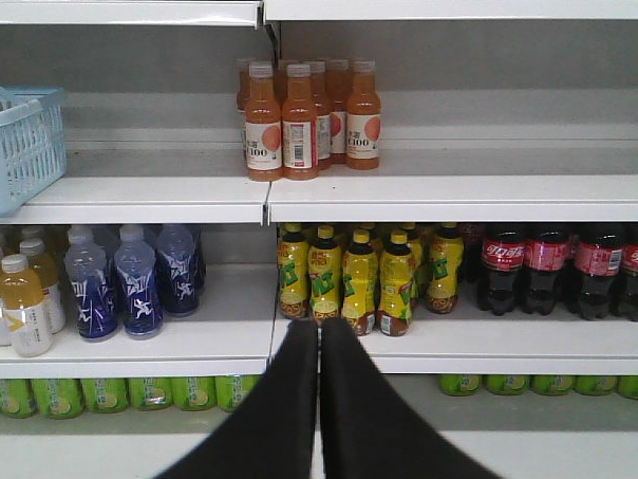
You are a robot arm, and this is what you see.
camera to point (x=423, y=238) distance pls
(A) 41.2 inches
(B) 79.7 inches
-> A
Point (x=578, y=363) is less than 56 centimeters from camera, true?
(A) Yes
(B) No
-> B
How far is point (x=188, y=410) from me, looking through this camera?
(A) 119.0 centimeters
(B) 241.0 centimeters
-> A
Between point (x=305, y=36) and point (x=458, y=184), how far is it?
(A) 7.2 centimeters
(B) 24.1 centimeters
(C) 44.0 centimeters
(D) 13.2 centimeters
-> C
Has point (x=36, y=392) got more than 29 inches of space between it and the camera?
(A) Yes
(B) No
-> A
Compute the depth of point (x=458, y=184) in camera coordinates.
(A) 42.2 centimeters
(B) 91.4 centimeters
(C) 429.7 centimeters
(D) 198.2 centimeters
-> B
